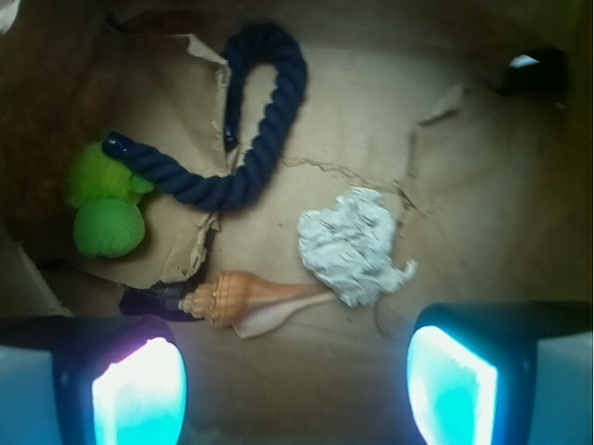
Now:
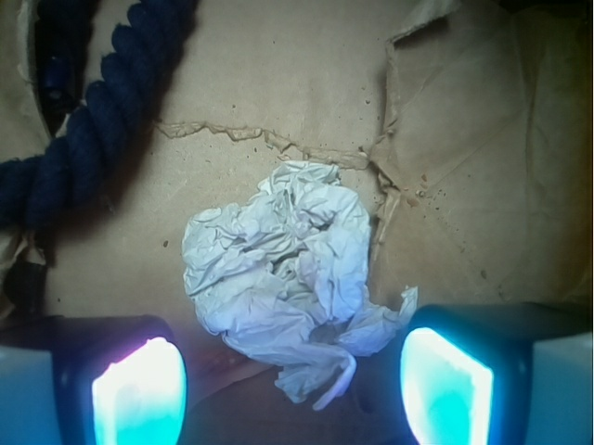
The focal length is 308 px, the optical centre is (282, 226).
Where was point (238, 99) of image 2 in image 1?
[327, 147]
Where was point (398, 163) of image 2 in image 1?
[417, 192]
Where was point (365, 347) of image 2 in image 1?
[385, 285]
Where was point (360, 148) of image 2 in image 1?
[394, 180]
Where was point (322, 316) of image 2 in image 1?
[367, 266]
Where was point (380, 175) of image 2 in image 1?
[405, 198]
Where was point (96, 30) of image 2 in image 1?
[247, 97]
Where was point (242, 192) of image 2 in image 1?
[325, 200]
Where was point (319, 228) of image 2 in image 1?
[369, 225]
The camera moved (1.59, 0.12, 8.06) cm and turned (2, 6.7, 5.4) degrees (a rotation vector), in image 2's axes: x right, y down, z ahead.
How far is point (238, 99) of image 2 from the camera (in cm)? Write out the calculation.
Match in image 1: (327, 147)
Lens distortion: small
With the camera's turn undone = (327, 147) rotated by (-2, -6.7, -5.4) degrees = (284, 157)
Parallax in y = 157 − 99 = 58 px
Pixels from centre = 157 − 226 = -69 px
Depth = (focal length × move down − pixels from centre × move ahead) ÷ parallax = (308 × 0.12 − (-69) × 8.06) ÷ 58 = (36.96 − (-556.14)) ÷ 58 = 593.1 ÷ 58 = 10.2 cm
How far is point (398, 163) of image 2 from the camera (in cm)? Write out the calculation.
Match in image 1: (417, 192)
Lens distortion: small
With the camera's turn undone = (417, 192) rotated by (-2, -6.7, -5.4) degrees = (373, 194)
Parallax in y = 194 − 163 = 31 px
Pixels from centre = 194 − 226 = -32 px
Depth = (focal length × move down − pixels from centre × move ahead) ÷ parallax = (308 × 0.12 − (-32) × 8.06) ÷ 31 = (36.96 − (-257.92)) ÷ 31 = 294.88 ÷ 31 = 9.5 cm
